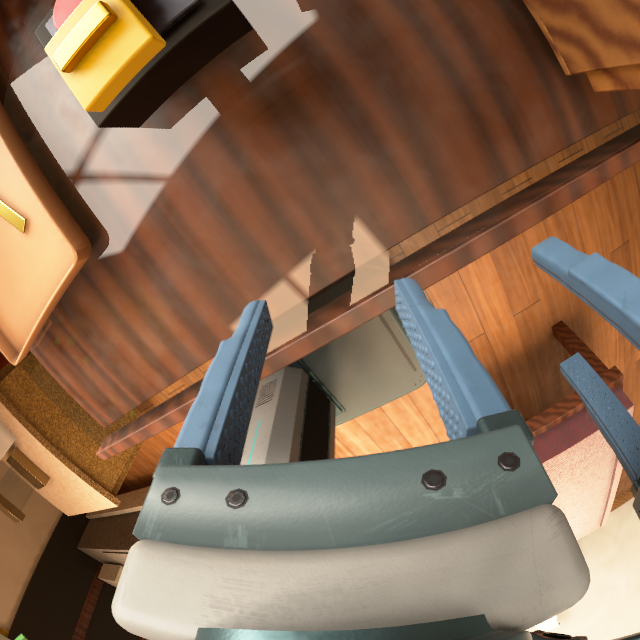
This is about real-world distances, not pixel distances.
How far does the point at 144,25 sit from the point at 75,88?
4.7 centimetres

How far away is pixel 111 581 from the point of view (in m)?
1.47

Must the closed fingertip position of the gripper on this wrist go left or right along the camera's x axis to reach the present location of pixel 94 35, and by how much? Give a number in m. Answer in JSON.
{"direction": "left", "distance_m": 0.110}

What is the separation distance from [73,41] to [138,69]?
0.132 feet

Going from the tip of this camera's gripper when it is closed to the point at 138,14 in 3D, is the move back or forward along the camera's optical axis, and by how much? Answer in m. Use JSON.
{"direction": "back", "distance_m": 0.077}

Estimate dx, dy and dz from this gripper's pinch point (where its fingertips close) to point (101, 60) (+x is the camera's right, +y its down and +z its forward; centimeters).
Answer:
(-10.9, -11.4, -7.2)

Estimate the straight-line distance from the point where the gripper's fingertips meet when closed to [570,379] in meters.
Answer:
0.16

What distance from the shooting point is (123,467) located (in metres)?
1.10

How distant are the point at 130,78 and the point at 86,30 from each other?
0.04 meters

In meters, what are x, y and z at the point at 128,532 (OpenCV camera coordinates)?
(-1.172, 1.301, 1.481)

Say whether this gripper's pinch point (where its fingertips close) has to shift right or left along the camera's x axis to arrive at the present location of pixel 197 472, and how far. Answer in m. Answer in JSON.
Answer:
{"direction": "left", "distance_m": 0.032}

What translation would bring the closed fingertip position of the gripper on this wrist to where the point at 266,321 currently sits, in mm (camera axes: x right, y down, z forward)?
(-32, 9, -10)

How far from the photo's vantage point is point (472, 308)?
3.867 feet

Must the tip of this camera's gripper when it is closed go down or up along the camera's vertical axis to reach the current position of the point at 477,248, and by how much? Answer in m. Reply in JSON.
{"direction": "up", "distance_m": 0.055}

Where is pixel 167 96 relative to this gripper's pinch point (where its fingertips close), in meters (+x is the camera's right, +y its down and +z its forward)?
(-0.132, -0.176, 0.040)

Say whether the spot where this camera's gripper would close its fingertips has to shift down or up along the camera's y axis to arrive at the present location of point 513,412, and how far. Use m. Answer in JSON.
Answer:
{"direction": "down", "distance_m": 0.032}

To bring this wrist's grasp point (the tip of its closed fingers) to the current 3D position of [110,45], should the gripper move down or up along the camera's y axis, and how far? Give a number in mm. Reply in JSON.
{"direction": "up", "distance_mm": 120}

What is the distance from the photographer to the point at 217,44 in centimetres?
17.8

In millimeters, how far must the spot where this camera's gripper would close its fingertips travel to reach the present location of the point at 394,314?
781

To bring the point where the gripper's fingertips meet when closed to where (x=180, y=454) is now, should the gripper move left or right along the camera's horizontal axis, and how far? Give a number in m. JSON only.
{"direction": "left", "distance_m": 0.043}
